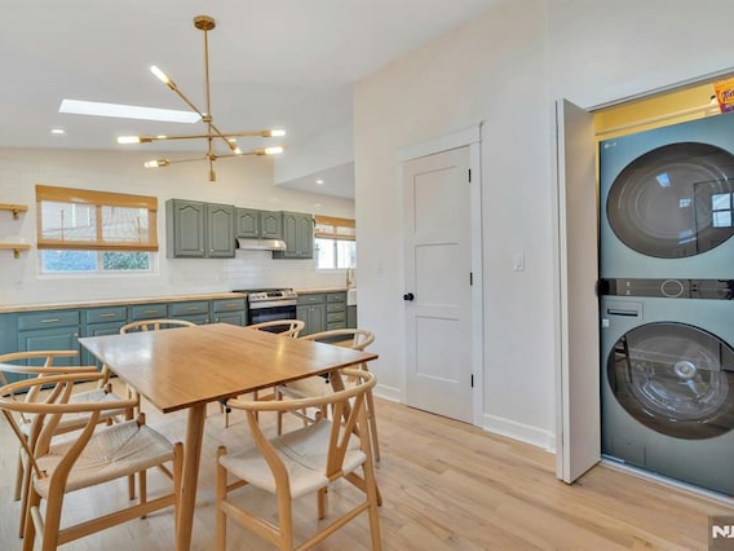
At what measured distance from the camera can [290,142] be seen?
17.2 feet

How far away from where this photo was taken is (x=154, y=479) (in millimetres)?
2242

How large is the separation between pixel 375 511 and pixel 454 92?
2.76 metres

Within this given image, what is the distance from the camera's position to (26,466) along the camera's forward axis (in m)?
1.70

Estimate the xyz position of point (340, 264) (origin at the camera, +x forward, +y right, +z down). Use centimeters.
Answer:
(705, -47, -19)

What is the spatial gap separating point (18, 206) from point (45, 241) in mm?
426

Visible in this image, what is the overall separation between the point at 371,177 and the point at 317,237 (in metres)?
3.18

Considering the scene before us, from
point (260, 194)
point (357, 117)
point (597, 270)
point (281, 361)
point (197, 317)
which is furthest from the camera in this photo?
point (260, 194)

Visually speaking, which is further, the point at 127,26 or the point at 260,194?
the point at 260,194

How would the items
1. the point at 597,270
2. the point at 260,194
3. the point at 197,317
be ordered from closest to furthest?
the point at 597,270 → the point at 197,317 → the point at 260,194

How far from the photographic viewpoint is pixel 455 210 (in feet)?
9.68

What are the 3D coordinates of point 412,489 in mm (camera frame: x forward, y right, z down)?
(2045, 239, 1109)

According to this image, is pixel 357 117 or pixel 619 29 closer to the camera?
pixel 619 29

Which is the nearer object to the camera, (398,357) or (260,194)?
(398,357)

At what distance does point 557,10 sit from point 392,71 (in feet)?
4.67

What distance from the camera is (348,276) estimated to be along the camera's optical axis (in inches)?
277

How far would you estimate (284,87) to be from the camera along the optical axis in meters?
3.55

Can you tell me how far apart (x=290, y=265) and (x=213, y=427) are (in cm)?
359

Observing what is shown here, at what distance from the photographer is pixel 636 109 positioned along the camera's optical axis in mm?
2428

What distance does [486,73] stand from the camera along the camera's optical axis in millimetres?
2733

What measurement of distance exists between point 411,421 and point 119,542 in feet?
6.15

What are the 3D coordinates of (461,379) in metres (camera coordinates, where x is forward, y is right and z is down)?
(2.93, 0.71, 0.78)

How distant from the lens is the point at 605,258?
7.35 feet
